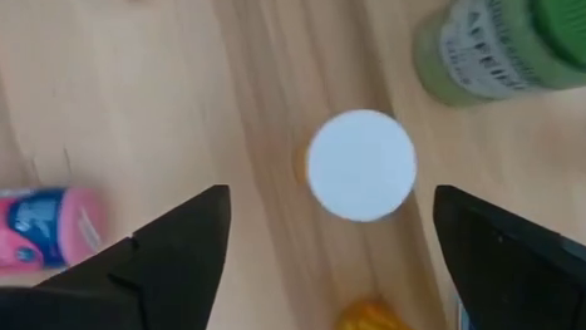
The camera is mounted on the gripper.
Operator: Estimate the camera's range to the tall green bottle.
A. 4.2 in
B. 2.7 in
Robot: A
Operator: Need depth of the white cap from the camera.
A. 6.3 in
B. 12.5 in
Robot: A
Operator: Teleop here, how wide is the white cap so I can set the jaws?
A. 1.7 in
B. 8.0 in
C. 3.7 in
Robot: A
